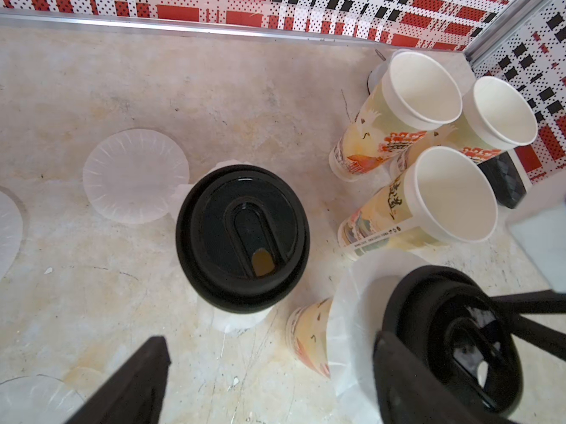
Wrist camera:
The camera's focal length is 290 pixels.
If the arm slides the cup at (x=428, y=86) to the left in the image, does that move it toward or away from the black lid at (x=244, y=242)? toward
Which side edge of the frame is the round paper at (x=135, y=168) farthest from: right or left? right
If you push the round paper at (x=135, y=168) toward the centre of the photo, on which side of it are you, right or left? left
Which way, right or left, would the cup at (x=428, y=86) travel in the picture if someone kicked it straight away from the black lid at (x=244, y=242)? right
